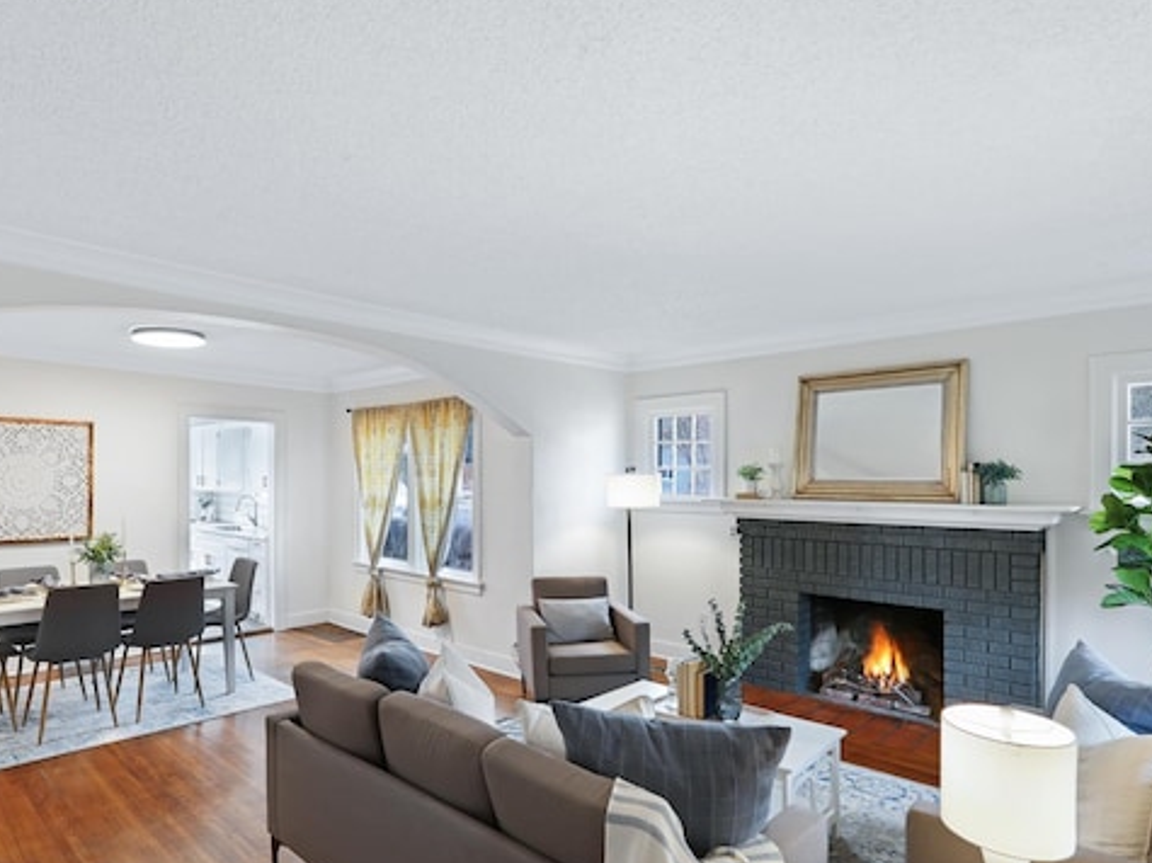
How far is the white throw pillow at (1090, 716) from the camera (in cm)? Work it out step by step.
Endpoints: (1067, 685), (1130, 736)
Real size ≈ 25.1 cm
Size in the image = √((1130 − 1067)² + (736 − 685)²) = 81 px
Focal length ≈ 700 px
Depth = focal length × real size ÷ size in the image = 700 × 25.1 ÷ 81 = 216.9 cm
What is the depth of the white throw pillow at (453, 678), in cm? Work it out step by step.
Endpoints: (423, 679), (498, 718)
Real size ≈ 30.4 cm
Size in the image = √((498 − 423)² + (718 − 679)²) = 85 px
Depth = focal length × real size ÷ size in the image = 700 × 30.4 ÷ 85 = 250.4 cm
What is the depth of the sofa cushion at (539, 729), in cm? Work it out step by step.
Endpoints: (520, 701), (564, 758)
Real size ≈ 21.7 cm
Size in the image = √((564 − 520)² + (758 − 701)²) = 72 px
Depth = focal length × real size ÷ size in the image = 700 × 21.7 ÷ 72 = 211.0 cm
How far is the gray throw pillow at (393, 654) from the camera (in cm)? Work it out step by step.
Endpoints: (364, 642), (429, 671)
Real size ≈ 27.3 cm
Size in the image = √((429 − 364)² + (671 − 642)²) = 71 px
Depth = focal length × real size ÷ size in the image = 700 × 27.3 ÷ 71 = 269.2 cm
